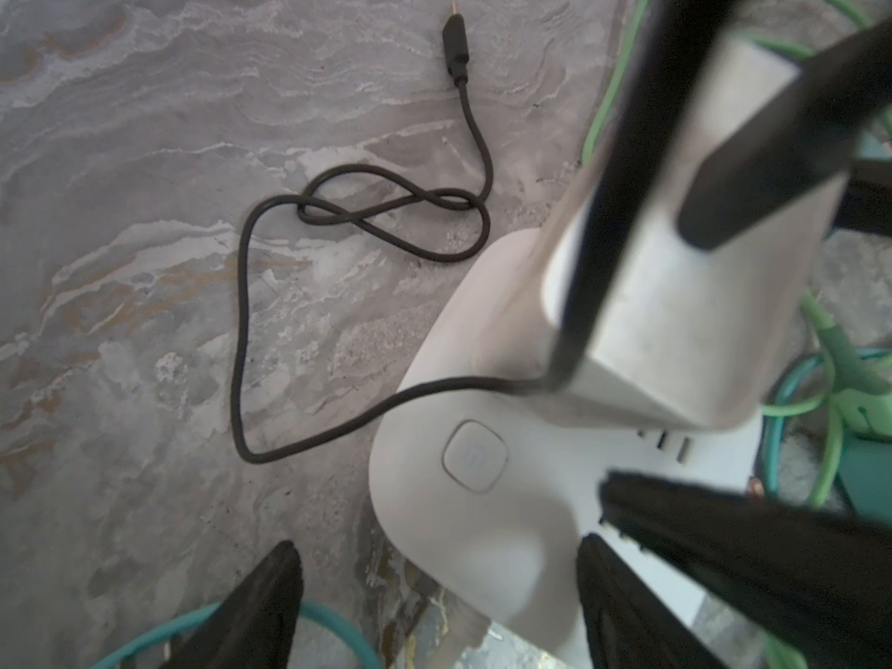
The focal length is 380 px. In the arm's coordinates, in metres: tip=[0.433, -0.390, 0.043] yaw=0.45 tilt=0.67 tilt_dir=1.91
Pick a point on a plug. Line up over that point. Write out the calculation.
Plug: at (456, 54)
Spot straight below the gripper: (435, 559)
Offset right in the picture ≈ 0.010 m
Offset up in the picture ≈ 0.161 m
Picture right, in the arm's axes = (cos(yaw), sin(yaw)) = (cos(0.45), sin(0.45)) = (0.900, 0.435)
Picture up, in the arm's axes = (-sin(yaw), cos(yaw)) = (-0.435, 0.900)
Move = offset right · picture right + offset up · picture up = 0.010 · (0.900, 0.435) + 0.161 · (-0.435, 0.900) = (-0.061, 0.149) m
New position = tip + move = (0.433, -0.390) + (-0.061, 0.149) = (0.372, -0.241) m
Distance to move = √((-0.061)² + 0.149²) = 0.161 m
Lined up to begin with (within 0.02 m)? 0.161 ≥ 0.02, so no
